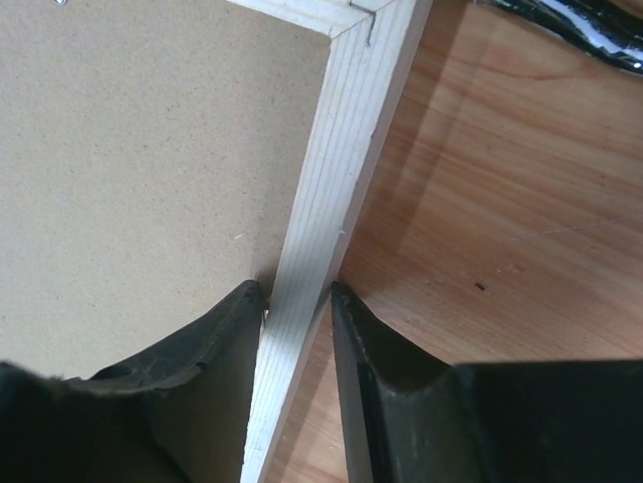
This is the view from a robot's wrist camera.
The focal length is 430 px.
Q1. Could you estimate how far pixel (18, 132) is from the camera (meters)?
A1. Roughly 0.163 meters

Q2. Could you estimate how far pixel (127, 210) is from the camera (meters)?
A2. Roughly 0.161 meters

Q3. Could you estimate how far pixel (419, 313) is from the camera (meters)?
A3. Roughly 0.143 meters

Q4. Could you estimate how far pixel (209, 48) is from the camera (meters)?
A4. Roughly 0.118 meters

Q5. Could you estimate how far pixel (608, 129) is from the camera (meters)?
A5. Roughly 0.098 meters

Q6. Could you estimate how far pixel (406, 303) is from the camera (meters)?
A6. Roughly 0.143 meters

